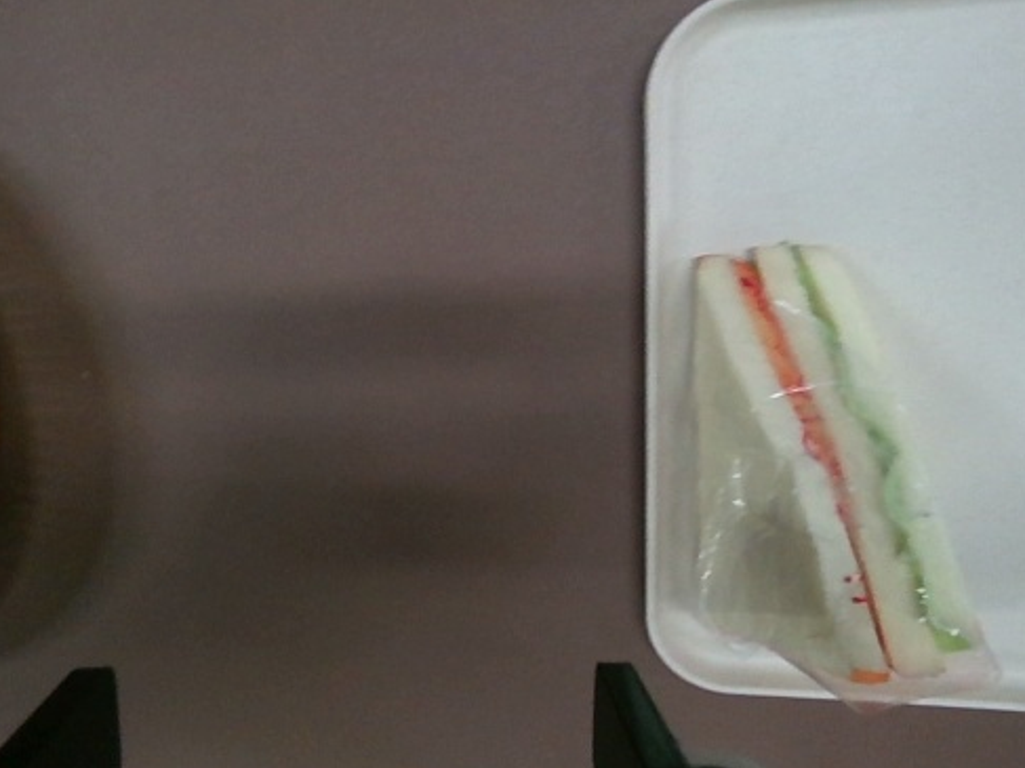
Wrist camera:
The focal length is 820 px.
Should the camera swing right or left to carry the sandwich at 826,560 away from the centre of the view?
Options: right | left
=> left
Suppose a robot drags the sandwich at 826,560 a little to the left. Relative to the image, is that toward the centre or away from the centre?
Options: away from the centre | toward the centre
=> toward the centre
